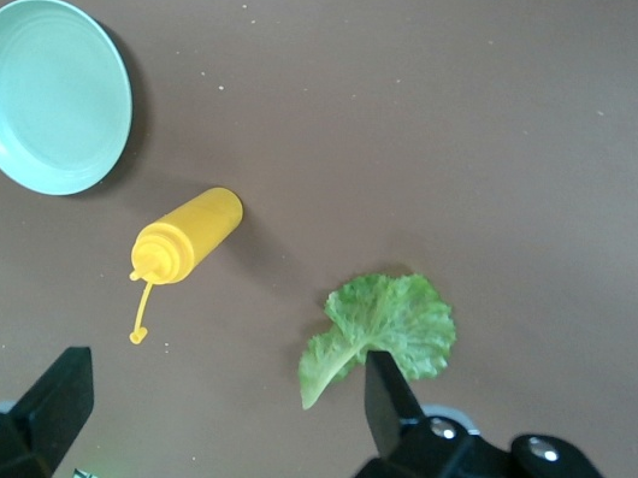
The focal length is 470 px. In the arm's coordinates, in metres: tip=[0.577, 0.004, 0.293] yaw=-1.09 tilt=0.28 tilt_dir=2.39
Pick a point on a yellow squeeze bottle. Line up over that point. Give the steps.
Yellow squeeze bottle: pixel (177, 242)
Where the gripper would land: (330, 192)
Gap right in the picture ≈ -0.093 m
Gap up in the picture ≈ -0.012 m
Picture right, in the arm's axes = (cos(yaw), sin(yaw)) = (cos(-1.09), sin(-1.09)) = (0.462, -0.887)
Picture up, in the arm's axes = (-sin(yaw), cos(yaw)) = (0.887, 0.462)
Move = gap right × picture right + gap up × picture up = -0.093 × (0.462, -0.887) + (-0.012) × (0.887, 0.462) = (-0.054, 0.077) m
Target = tip + move = (0.577, 0.004) + (-0.054, 0.077) = (0.523, 0.081) m
Length of the move = √((-0.054)² + 0.077²) = 0.094 m
Lined up before the move (within 0.02 m)? 0.094 ≥ 0.02, so no
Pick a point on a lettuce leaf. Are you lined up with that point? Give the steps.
Lettuce leaf: pixel (399, 316)
Where the gripper would land: (330, 192)
Gap right in the picture ≈ 0.067 m
Gap up in the picture ≈ -0.113 m
Picture right, in the arm's axes = (cos(yaw), sin(yaw)) = (cos(-1.09), sin(-1.09)) = (0.462, -0.887)
Picture up, in the arm's axes = (-sin(yaw), cos(yaw)) = (0.887, 0.462)
Move = gap right × picture right + gap up × picture up = 0.067 × (0.462, -0.887) + (-0.113) × (0.887, 0.462) = (-0.069, -0.112) m
Target = tip + move = (0.577, 0.004) + (-0.069, -0.112) = (0.508, -0.108) m
Length of the move = √((-0.069)² + (-0.112)²) = 0.132 m
Lined up (within 0.02 m)? 0.132 ≥ 0.02, so no
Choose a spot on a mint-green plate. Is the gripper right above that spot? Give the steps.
Mint-green plate: pixel (48, 83)
Where the gripper would land: (330, 192)
Gap right in the picture ≈ -0.300 m
Gap up in the picture ≈ 0.104 m
Picture right, in the arm's axes = (cos(yaw), sin(yaw)) = (cos(-1.09), sin(-1.09)) = (0.462, -0.887)
Picture up, in the arm's axes = (-sin(yaw), cos(yaw)) = (0.887, 0.462)
Move = gap right × picture right + gap up × picture up = -0.300 × (0.462, -0.887) + 0.104 × (0.887, 0.462) = (-0.046, 0.314) m
Target = tip + move = (0.577, 0.004) + (-0.046, 0.314) = (0.531, 0.318) m
Length of the move = √((-0.046)² + 0.314²) = 0.317 m
Lined up (within 0.02 m)? 0.317 ≥ 0.02, so no
